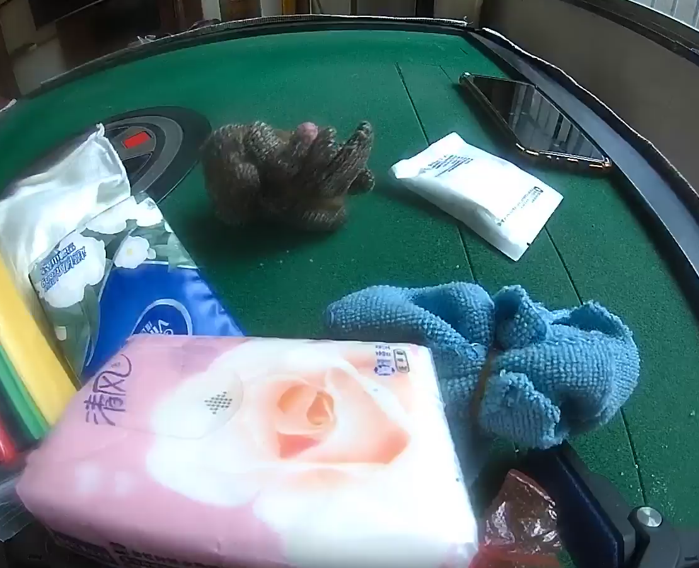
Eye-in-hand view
How far from the camera would you say the point at [661, 345] is, in mm? -> 138
So is the point at [349, 403] further from the camera than 50 millimeters, would you say? Return a boolean. -> True
How far away from the viewer does the point at [563, 256] sit, in mm? -> 174
Please tell me the depth of the point at [596, 283] as seen from the camera. Give it in mm. -> 163
Is the point at [381, 98] farther from the camera than the point at [435, 232]? Return a boolean. -> True
